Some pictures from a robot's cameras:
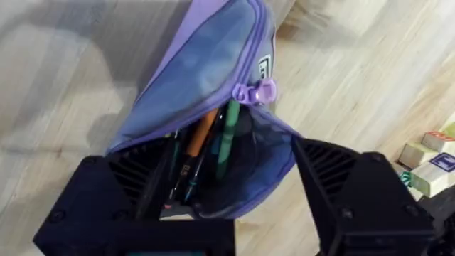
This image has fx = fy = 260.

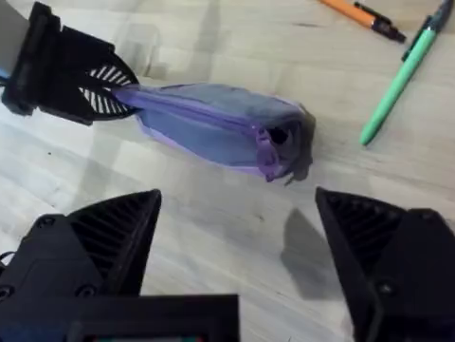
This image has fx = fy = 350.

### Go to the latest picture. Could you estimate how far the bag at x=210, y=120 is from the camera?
30cm

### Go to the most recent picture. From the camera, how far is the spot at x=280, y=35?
38cm

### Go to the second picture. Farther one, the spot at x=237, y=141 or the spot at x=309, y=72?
the spot at x=309, y=72

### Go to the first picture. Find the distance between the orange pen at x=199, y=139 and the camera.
21cm

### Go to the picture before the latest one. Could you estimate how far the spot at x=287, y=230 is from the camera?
38cm

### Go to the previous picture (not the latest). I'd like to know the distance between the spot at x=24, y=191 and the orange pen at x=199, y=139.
17cm

